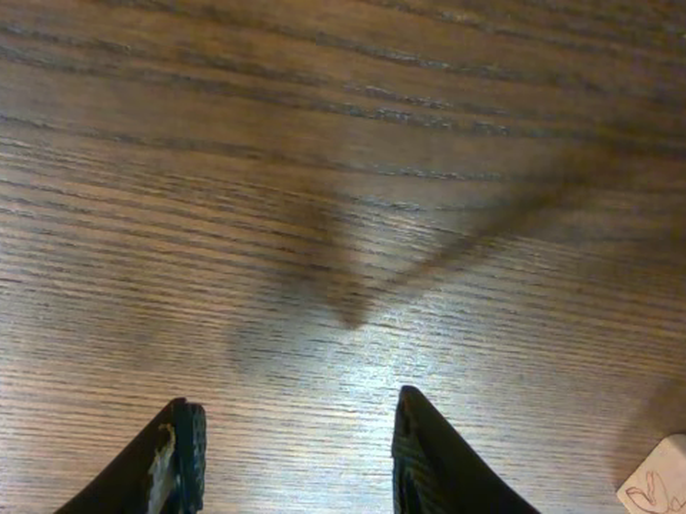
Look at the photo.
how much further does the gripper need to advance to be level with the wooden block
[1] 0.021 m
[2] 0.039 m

1

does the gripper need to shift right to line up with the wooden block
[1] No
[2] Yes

2

